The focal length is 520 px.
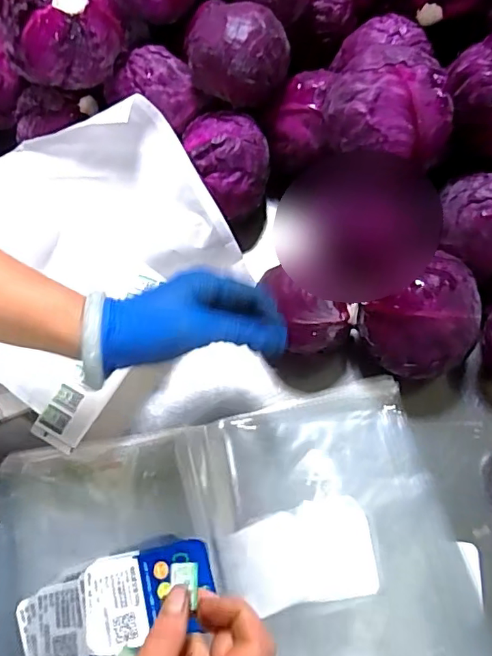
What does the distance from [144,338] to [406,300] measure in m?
0.216

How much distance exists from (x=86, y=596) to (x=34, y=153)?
0.418m

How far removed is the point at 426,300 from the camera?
42.0 centimetres

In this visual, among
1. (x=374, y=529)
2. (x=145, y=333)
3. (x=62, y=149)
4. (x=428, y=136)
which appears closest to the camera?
(x=145, y=333)

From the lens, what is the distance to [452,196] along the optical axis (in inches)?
18.10

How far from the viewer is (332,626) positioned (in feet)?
1.393

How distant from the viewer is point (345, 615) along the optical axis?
427 millimetres

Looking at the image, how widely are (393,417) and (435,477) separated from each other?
0.061m

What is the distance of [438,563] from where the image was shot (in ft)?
1.481

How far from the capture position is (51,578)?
449 mm

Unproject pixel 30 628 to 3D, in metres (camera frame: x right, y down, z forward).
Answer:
(-0.173, 0.238, 0.437)

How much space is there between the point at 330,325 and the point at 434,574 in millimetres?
222

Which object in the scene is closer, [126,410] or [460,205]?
[460,205]

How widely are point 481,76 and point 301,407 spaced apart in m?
0.326

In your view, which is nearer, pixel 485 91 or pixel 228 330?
pixel 228 330

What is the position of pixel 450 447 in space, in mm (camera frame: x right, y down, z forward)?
(187, 107, 482)

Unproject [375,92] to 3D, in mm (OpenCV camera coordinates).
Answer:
(104, -190, 399)

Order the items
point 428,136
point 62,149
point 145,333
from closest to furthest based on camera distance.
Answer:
1. point 145,333
2. point 428,136
3. point 62,149

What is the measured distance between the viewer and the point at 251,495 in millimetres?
461

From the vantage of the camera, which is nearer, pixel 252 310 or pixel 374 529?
pixel 252 310

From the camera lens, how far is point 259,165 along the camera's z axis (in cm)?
49.7

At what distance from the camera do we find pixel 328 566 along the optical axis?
439 millimetres

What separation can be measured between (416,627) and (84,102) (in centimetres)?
57.5
